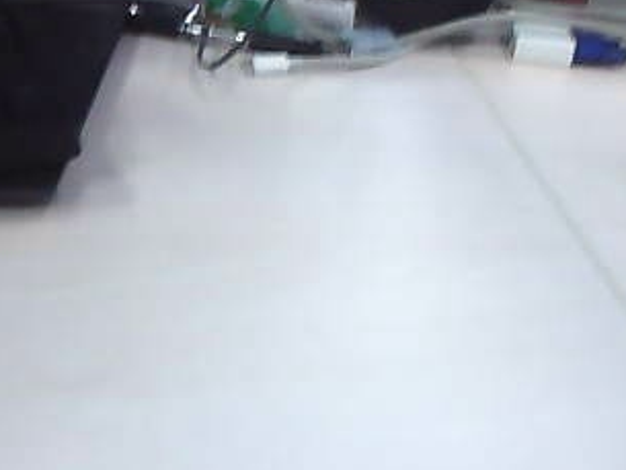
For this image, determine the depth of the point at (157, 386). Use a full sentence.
The camera sees the point at (157, 386) at a depth of 0.318 meters.
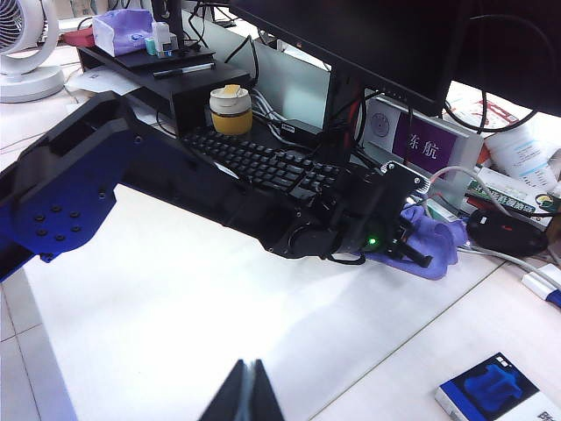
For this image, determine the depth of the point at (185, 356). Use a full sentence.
The camera sees the point at (185, 356) at a depth of 0.475 meters.
